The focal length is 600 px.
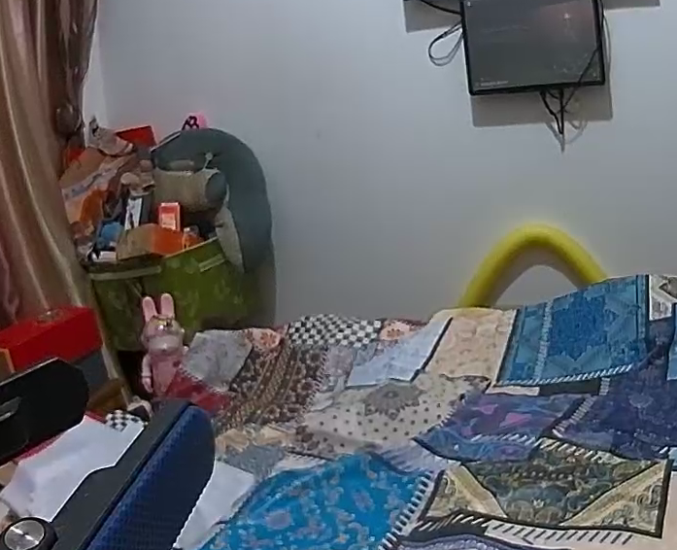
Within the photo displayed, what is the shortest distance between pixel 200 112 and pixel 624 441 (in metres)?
1.92

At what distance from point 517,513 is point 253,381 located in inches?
33.04

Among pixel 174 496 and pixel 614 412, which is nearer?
pixel 174 496

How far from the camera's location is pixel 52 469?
926 mm

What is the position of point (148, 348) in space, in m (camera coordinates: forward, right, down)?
(1.293, -0.429, 0.163)

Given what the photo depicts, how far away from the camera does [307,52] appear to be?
1.91 m

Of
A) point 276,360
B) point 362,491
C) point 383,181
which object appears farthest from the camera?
point 383,181

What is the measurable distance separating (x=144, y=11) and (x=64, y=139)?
589mm

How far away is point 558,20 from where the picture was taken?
148.0cm

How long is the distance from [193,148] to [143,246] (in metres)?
0.46

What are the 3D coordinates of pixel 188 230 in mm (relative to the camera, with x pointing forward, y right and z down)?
(2003, -512, -144)

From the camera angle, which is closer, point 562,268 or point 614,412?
point 614,412

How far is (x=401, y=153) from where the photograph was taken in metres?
1.86

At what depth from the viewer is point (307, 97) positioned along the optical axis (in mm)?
1952

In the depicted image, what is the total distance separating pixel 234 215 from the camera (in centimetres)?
198.2

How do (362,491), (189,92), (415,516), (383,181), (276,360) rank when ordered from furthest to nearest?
(189,92), (383,181), (276,360), (362,491), (415,516)

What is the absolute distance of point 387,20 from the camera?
176.6 centimetres

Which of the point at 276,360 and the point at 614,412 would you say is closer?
the point at 614,412

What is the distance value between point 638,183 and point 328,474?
1.36 meters

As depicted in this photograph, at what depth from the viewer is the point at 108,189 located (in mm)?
2008

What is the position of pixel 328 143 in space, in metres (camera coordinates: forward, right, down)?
(1.963, -0.038, -0.432)

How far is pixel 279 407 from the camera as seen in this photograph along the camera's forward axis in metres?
1.21

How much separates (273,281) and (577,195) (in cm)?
111.5
